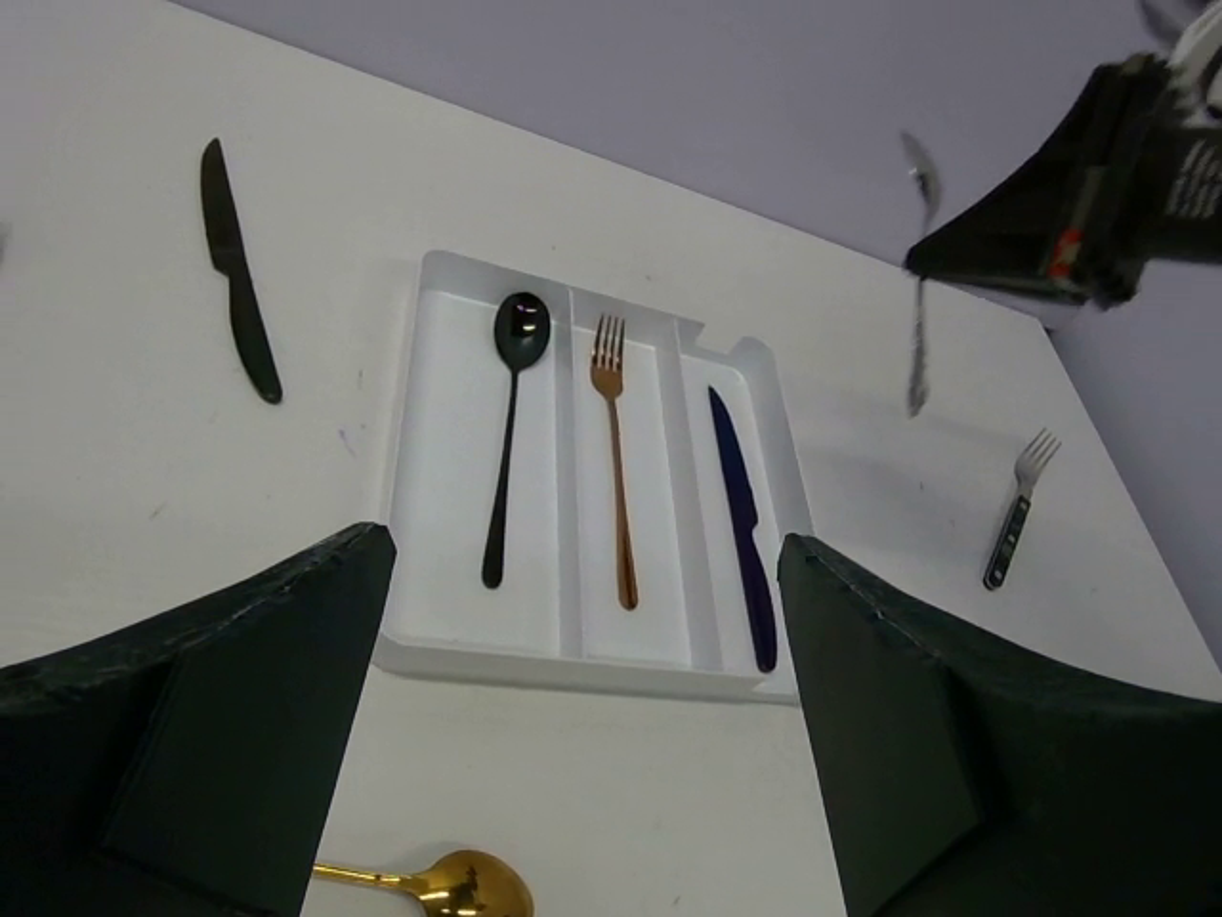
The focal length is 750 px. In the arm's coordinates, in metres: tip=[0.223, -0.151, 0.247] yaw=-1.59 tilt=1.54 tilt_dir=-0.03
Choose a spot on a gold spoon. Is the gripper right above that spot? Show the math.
Gold spoon: pixel (468, 883)
Where the gripper would land: (358, 805)
Error right in the picture ≈ 0.048 m
Error up in the picture ≈ -0.028 m
Picture right, in the arm's axes = (cos(yaw), sin(yaw)) = (cos(-1.59), sin(-1.59)) = (-0.019, -1.000)
Picture up, in the arm's axes = (-sin(yaw), cos(yaw)) = (1.000, -0.019)
Move = error right · picture right + error up · picture up = 0.048 · (-0.019, -1.000) + (-0.028) · (1.000, -0.019) = (-0.029, -0.047) m
Goal = tip + move = (0.223, -0.151) + (-0.029, -0.047) = (0.194, -0.198) m
Distance to move = √((-0.029)² + (-0.047)²) = 0.055 m
Lined up (within 0.02 m)? 0.055 ≥ 0.02, so no
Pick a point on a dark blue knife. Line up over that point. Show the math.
Dark blue knife: pixel (745, 516)
Where the gripper would land: (358, 805)
Error right in the picture ≈ 0.208 m
Error up in the picture ≈ 0.200 m
Picture right, in the arm's axes = (cos(yaw), sin(yaw)) = (cos(-1.59), sin(-1.59)) = (-0.019, -1.000)
Picture up, in the arm's axes = (-sin(yaw), cos(yaw)) = (1.000, -0.019)
Move = error right · picture right + error up · picture up = 0.208 · (-0.019, -1.000) + 0.200 · (1.000, -0.019) = (0.196, -0.212) m
Goal = tip + move = (0.223, -0.151) + (0.196, -0.212) = (0.419, -0.363) m
Distance to move = √(0.196² + (-0.212)²) = 0.289 m
Lined up before moving (within 0.02 m)? 0.289 ≥ 0.02, so no
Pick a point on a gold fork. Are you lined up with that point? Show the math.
Gold fork: pixel (608, 342)
Where the gripper would land: (358, 805)
Error right in the picture ≈ 0.103 m
Error up in the picture ≈ 0.311 m
Picture right, in the arm's axes = (cos(yaw), sin(yaw)) = (cos(-1.59), sin(-1.59)) = (-0.019, -1.000)
Picture up, in the arm's axes = (-sin(yaw), cos(yaw)) = (1.000, -0.019)
Move = error right · picture right + error up · picture up = 0.103 · (-0.019, -1.000) + 0.311 · (1.000, -0.019) = (0.309, -0.109) m
Goal = tip + move = (0.223, -0.151) + (0.309, -0.109) = (0.532, -0.260) m
Distance to move = √(0.309² + (-0.109)²) = 0.328 m
Lined up (within 0.02 m)? 0.328 ≥ 0.02, so no
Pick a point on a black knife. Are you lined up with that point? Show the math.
Black knife: pixel (222, 228)
Where the gripper would land: (358, 805)
Error right in the picture ≈ -0.150 m
Error up in the picture ≈ 0.311 m
Picture right, in the arm's axes = (cos(yaw), sin(yaw)) = (cos(-1.59), sin(-1.59)) = (-0.019, -1.000)
Picture up, in the arm's axes = (-sin(yaw), cos(yaw)) = (1.000, -0.019)
Move = error right · picture right + error up · picture up = -0.150 · (-0.019, -1.000) + 0.311 · (1.000, -0.019) = (0.314, 0.144) m
Goal = tip + move = (0.223, -0.151) + (0.314, 0.144) = (0.537, -0.007) m
Distance to move = √(0.314² + 0.144²) = 0.345 m
Lined up (within 0.02 m)? 0.345 ≥ 0.02, so no
